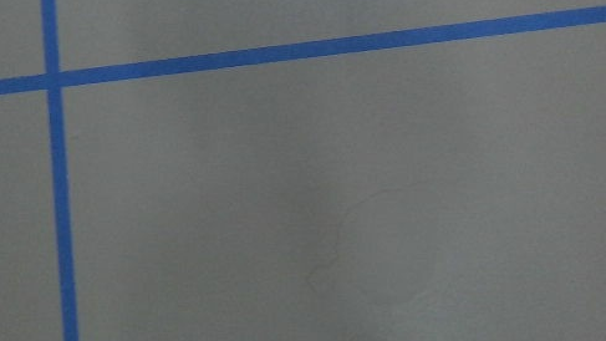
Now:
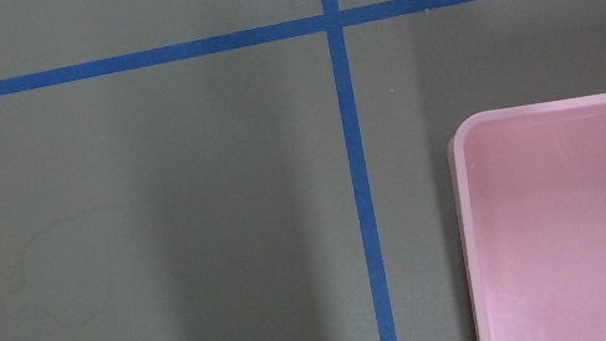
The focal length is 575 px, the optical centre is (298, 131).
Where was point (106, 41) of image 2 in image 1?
[447, 7]
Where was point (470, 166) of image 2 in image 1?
out of view
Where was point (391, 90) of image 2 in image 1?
out of view
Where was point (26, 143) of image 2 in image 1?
[350, 108]
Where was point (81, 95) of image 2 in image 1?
[415, 61]
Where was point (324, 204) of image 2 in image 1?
out of view
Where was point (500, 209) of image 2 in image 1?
out of view
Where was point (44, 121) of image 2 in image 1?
[371, 86]
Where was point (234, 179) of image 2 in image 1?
[581, 161]
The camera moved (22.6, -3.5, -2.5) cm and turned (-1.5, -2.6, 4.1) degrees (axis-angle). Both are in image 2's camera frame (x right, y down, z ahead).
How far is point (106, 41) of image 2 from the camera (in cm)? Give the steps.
Match in image 1: (447, 7)
Lens distortion: small
Corrected for the turn = (447, 7) rotated by (1.5, 2.6, -4.1) degrees = (466, -22)
Disparity in x = 466 - 106 = 360 px
Pixels from centre = 466 - 298 = 168 px
Depth = (focal length × move right - pixels from centre × move ahead) / disparity = (575 × 22.6 - 168 × (-2.5)) / 360 = (12995 - (-420)) / 360 = 13415 / 360 = 37.3 cm
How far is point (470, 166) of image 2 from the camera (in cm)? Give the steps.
Match in image 1: out of view, so can't triangulate
Estimated depth ≈ 34.4 cm
